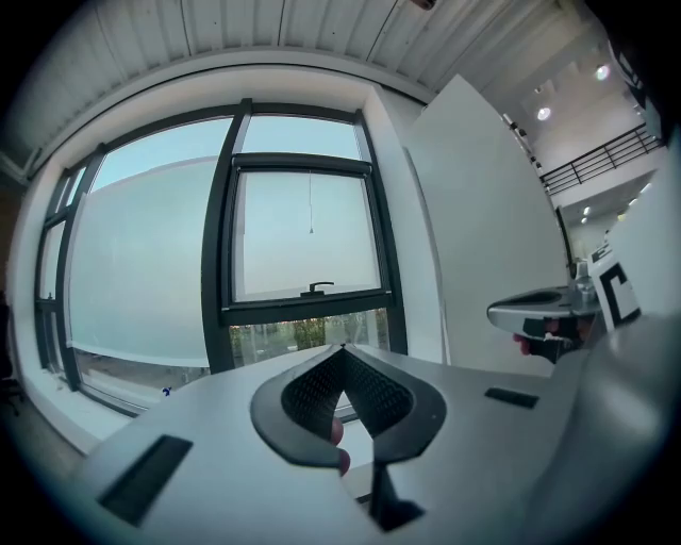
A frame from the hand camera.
What's the camera's distance to the surface at column 312, row 240 (cm)? Just the number. 86.0
Judging by depth only, is the surface at column 244, row 313 nearer to the viewer than the surface at column 458, row 303? no
Looking at this photo, is the surface at column 218, row 346 farther from the camera than the surface at column 199, row 296? no
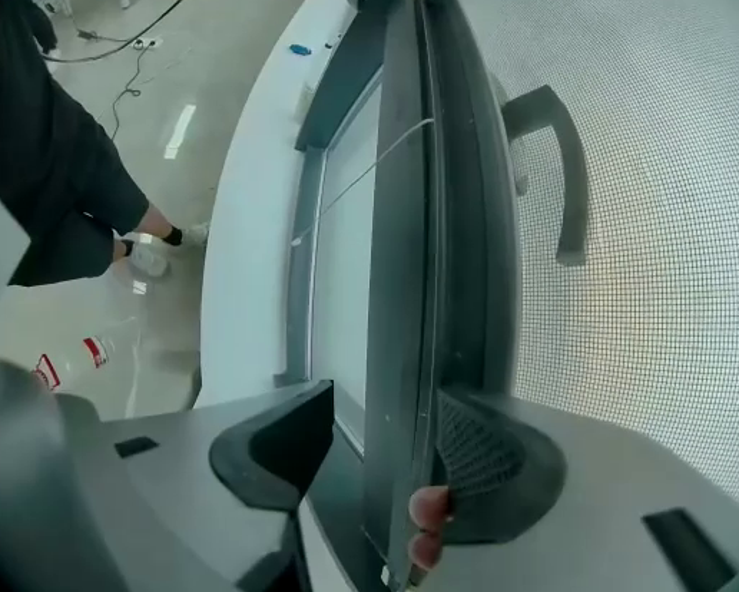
What's the camera's distance to the surface at column 394, row 177 (cm)? Just the number. 13.3
Judging by depth only, is the surface at column 212, row 188 nearer to the viewer than the surface at column 428, row 131? no
Looking at this photo, is the surface at column 340, row 208 farther from the camera than the surface at column 398, row 373? yes
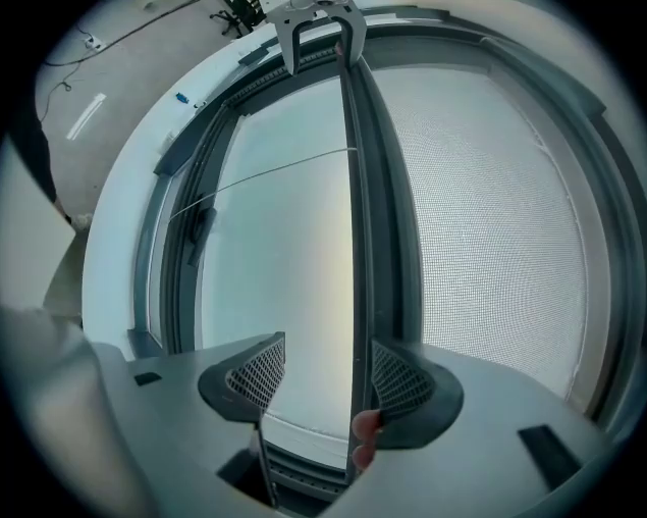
What's the camera's distance to the surface at column 264, row 320 (cm)? Just the number. 21.8
Judging by depth only, is the surface at column 273, row 241 nearer to the viewer than the surface at column 461, row 238? no
Looking at this photo, is the surface at column 293, row 316 farther from the camera than the surface at column 274, row 136? no
